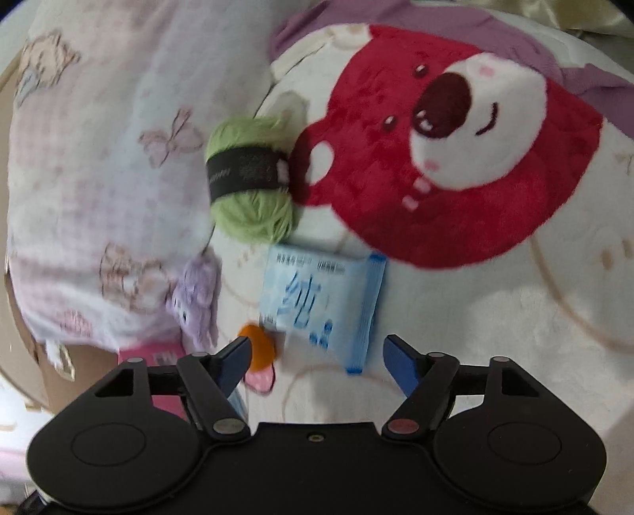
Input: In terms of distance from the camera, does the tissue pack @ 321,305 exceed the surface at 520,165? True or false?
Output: True.
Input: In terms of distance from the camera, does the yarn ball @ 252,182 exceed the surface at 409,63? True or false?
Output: True.
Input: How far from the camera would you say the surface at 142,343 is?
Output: About 39.8 cm.
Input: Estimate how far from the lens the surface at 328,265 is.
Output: About 20.6 cm.
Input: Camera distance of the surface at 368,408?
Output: Somewhere near 19.8 cm.
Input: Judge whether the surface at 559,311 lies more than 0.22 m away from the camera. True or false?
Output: False.
